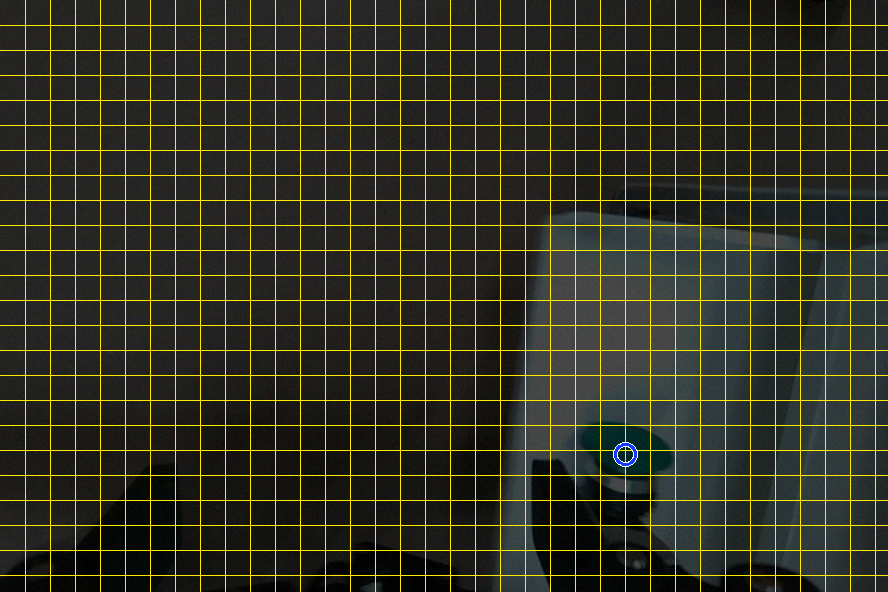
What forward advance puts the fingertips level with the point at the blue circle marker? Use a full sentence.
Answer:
Only counting the approach direction, the point at the blue circle marker is forward of the fingertip plane by 6.5 centimetres.
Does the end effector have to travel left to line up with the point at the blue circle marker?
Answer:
Nope.
